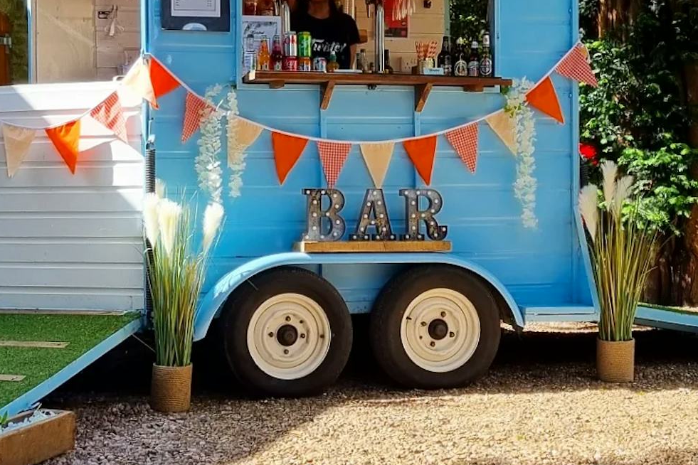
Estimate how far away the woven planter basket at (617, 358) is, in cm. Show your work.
Edge pixels: (615, 340), (615, 383)
True size ~ 22.9 cm
Apparent size = 383 - 340 = 43 px
Focal length ~ 1430 px
Depth = focal length * true size / apparent size = 1430 * 22.9 / 43 = 761.6 cm
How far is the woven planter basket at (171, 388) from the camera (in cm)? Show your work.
Edge pixels: (171, 366), (171, 413)
True size ~ 22.8 cm
Apparent size = 413 - 366 = 47 px
Depth = focal length * true size / apparent size = 1430 * 22.8 / 47 = 693.7 cm
